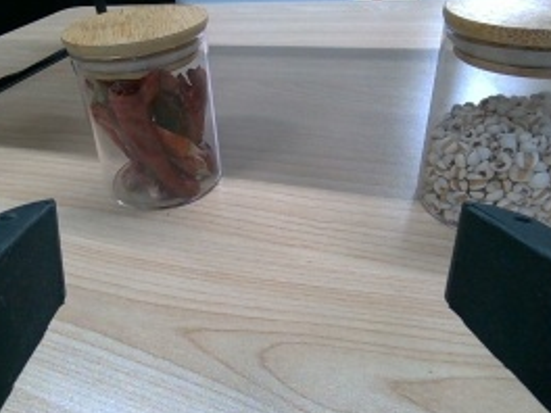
Please report the distance between the lens and the chili jar located at (149, 111). [mm] Reply in plain English. In this image, the depth of the chili jar located at (149, 111) is roughly 218 millimetres.
How far is it from pixel (103, 215) over to the chili jar located at (149, 111) (mm)? Reply in plain English. From pixel (103, 215) to the chili jar located at (149, 111) it is 67 millimetres.
how far pixel (197, 243) from pixel (69, 395)
[mm] Reply in plain English. The direct distance between pixel (197, 243) and pixel (69, 395) works out to 91 millimetres.
In this picture, how far from the camera is pixel (297, 46) (mm)? Reply in plain English. Judging by eye, pixel (297, 46) is 477 millimetres from the camera.
Would you say pixel (197, 243) lies more than 450 millimetres from where the camera is? (Y/N) N
